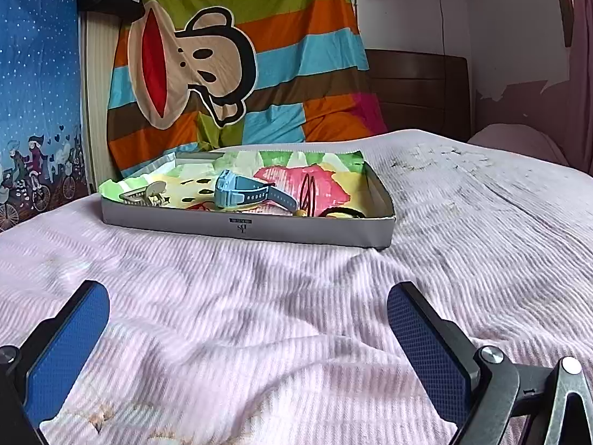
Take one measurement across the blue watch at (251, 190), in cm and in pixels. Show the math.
Actual size ~ 9.0 cm
Edge pixels: (214, 189), (284, 192)
Size in pixels = sqrt((284 - 214)**2 + (192 - 189)**2) = 70 px
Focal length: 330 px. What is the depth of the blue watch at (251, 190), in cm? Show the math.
Distance from the camera = focal length * actual size / size in pixels = 330 * 9.0 / 70 = 42.4 cm
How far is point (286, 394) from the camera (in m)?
0.153
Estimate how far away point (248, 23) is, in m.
1.600
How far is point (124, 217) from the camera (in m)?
0.372
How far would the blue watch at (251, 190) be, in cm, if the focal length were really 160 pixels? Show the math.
Distance from the camera = focal length * actual size / size in pixels = 160 * 9.0 / 70 = 20.6 cm
